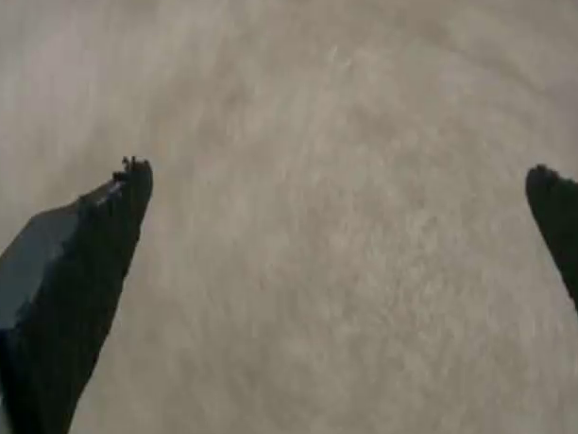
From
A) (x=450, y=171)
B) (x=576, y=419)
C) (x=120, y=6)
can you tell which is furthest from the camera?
(x=120, y=6)

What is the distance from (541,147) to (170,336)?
0.531 meters

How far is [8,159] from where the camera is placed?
55.7 cm

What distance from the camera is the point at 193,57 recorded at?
68.1cm

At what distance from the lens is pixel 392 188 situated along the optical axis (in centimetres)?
57.5

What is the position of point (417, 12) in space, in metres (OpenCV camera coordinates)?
(0.230, -0.272, 0.790)

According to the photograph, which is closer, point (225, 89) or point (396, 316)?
point (396, 316)

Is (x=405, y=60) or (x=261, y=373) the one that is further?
(x=405, y=60)

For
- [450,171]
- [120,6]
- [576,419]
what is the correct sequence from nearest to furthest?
[576,419]
[450,171]
[120,6]

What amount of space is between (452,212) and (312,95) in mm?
231

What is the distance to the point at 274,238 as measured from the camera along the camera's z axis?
52.5 cm

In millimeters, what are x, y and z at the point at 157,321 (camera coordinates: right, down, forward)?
(-130, 77, 466)

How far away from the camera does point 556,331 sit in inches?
19.19

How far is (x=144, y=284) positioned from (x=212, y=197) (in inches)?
4.40

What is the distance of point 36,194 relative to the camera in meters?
0.534

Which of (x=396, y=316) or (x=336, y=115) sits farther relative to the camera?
(x=336, y=115)

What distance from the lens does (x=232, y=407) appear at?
42.7cm

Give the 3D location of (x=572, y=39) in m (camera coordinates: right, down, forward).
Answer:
(0.509, -0.238, 0.785)

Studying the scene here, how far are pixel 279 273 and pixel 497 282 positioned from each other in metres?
0.247

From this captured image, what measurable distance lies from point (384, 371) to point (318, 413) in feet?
0.245

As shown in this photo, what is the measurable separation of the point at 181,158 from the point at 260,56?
0.197m

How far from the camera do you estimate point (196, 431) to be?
16.34 inches

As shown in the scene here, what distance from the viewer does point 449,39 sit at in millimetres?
756
